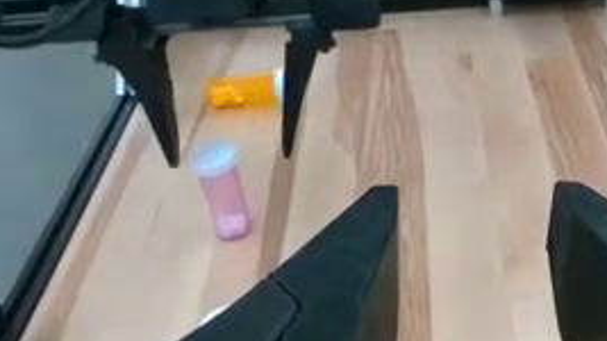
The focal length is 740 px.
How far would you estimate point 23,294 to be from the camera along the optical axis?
0.480 metres

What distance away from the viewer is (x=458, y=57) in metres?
0.608

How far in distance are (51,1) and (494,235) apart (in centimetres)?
53.4

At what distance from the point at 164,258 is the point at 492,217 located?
0.206m

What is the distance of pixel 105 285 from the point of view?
47.4 centimetres

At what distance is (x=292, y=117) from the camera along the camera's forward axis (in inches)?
17.58

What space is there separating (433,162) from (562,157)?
3.52 inches

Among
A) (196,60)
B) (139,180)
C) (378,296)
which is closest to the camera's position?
(378,296)

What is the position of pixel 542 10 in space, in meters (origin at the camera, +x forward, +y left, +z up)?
(0.646, -0.219, 0.147)

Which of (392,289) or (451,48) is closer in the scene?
(392,289)

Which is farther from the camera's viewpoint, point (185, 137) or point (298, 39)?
point (185, 137)

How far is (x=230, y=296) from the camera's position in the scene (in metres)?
0.450

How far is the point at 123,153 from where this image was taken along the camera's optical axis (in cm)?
57.8

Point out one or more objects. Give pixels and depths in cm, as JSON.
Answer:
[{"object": "orange bottle", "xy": [242, 92], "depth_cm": 59.9}, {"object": "pink bottle", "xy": [221, 189], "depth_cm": 46.0}]

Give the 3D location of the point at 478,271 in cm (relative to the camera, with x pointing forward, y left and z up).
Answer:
(43.0, -10.3, -5.9)

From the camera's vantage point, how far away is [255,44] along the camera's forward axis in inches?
26.62

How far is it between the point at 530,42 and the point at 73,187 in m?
0.379

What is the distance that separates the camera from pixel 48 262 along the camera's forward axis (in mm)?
499
